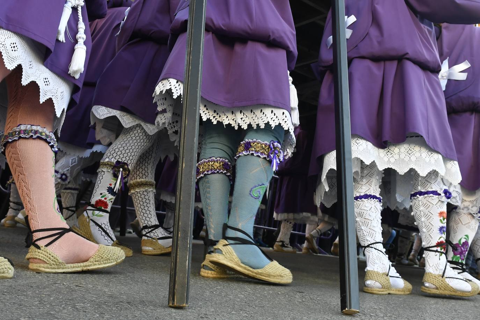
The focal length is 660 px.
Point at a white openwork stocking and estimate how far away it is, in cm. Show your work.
Position in the image: (372, 223)
Edges: (362, 162), (380, 286)
Span in pixels = √((380 - 362)² + (286 - 162)²) = 125 px
Actual span ≈ 41.4 cm
Distance = focal length × actual span / span in pixels = 660 × 41.4 / 125 = 218.6 cm
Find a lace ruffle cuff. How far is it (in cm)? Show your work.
Position in the image: (262, 150)
Edges: (239, 146), (282, 155)
Span in pixels = √((282 - 239)² + (155 - 146)²) = 44 px
Actual span ≈ 13.3 cm
Distance = focal length × actual span / span in pixels = 660 × 13.3 / 44 = 199.5 cm
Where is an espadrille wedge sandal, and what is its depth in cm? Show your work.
Position in the image: (56, 263)
Edges: (27, 247), (123, 260)
Span in pixels = √((123 - 27)² + (260 - 247)²) = 97 px
Actual span ≈ 25.4 cm
Distance = focal length × actual span / span in pixels = 660 × 25.4 / 97 = 172.8 cm
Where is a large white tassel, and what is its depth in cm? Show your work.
Position in the image: (79, 47)
Edges: (77, 78), (82, 1)
Span in pixels = √((82 - 77)² + (78 - 1)²) = 77 px
Actual span ≈ 20.8 cm
Distance = focal length × actual span / span in pixels = 660 × 20.8 / 77 = 178.3 cm
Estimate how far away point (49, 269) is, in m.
1.687
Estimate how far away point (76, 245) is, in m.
1.761
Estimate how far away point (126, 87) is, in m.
2.392
